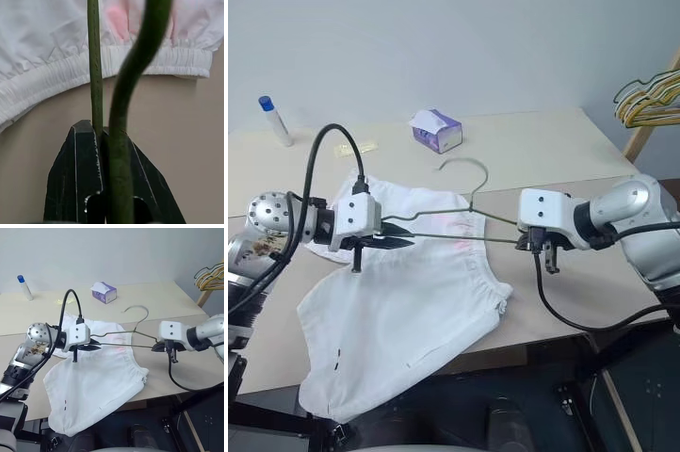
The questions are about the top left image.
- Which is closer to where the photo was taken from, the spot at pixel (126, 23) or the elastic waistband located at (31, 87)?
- Closer: the elastic waistband located at (31, 87)
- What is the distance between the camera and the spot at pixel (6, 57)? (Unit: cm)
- Roughly 16.5 cm from the viewpoint.
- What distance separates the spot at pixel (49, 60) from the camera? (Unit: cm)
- It's about 18.4 cm away.
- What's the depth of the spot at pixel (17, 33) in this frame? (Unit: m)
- Estimated at 0.174 m.
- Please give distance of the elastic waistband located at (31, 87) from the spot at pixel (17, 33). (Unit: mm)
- It's about 43 mm.
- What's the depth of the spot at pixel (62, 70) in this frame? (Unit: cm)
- Somewhere near 18.9 cm.
